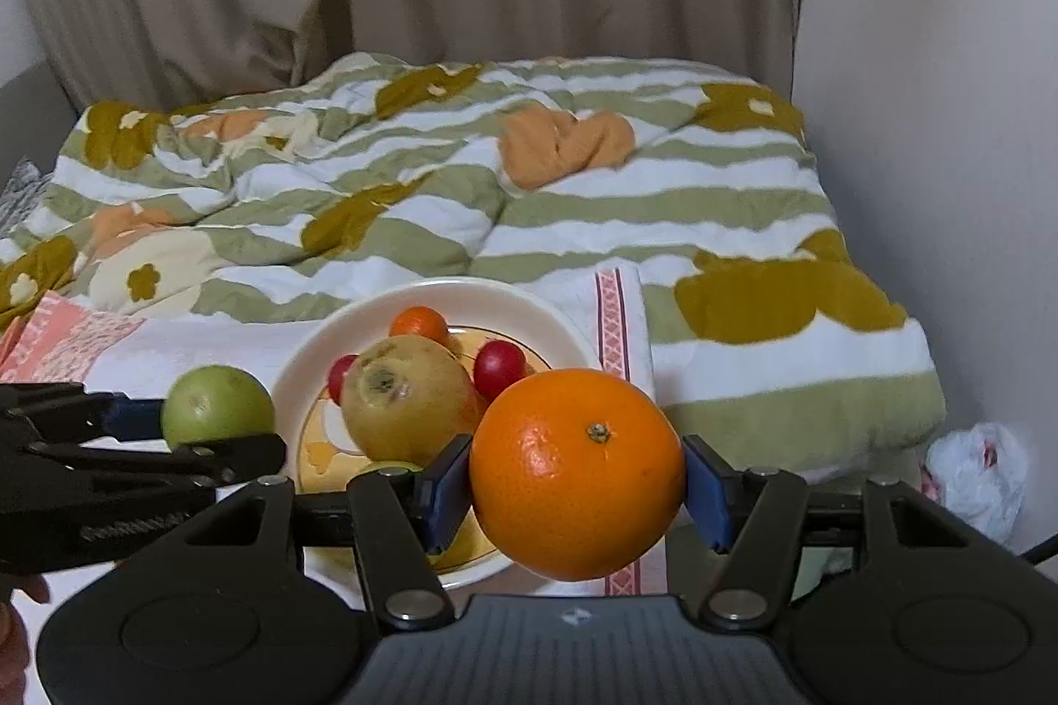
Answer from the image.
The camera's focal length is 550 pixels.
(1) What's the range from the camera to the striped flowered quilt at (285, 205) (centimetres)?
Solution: Somewhere near 79.0 centimetres.
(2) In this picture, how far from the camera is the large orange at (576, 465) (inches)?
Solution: Estimated at 4.5 inches.
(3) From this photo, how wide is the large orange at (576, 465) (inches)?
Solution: Just about 1.9 inches.
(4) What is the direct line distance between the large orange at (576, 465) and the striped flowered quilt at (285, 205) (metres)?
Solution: The distance is about 0.846 metres.
